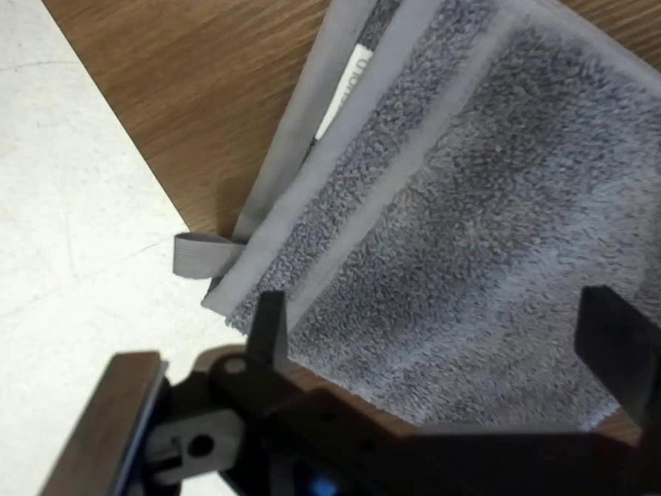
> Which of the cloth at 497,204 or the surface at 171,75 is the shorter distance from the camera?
cloth at 497,204
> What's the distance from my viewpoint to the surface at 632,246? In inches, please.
7.0
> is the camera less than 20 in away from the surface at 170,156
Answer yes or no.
yes
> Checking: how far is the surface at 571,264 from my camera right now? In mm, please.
186
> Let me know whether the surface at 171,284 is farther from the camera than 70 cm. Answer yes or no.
yes
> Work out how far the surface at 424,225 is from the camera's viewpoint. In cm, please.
19.5
